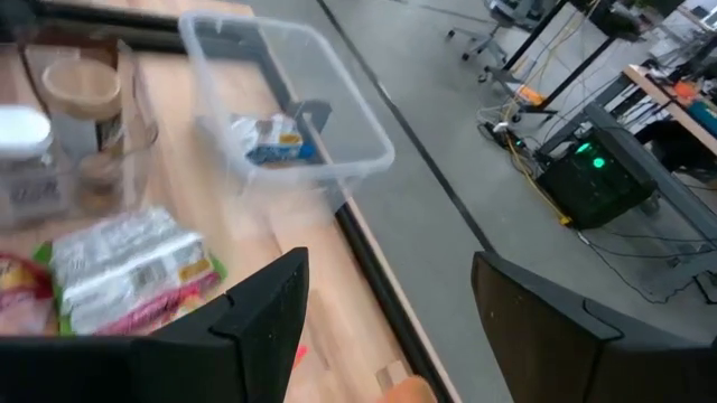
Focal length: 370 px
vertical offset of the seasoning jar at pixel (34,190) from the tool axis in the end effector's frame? 4.7 cm down
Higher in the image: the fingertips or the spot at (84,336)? the fingertips
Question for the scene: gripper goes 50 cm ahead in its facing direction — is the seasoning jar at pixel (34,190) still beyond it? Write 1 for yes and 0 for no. 0
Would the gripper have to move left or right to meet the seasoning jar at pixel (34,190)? left
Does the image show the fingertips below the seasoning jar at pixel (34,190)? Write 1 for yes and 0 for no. 1
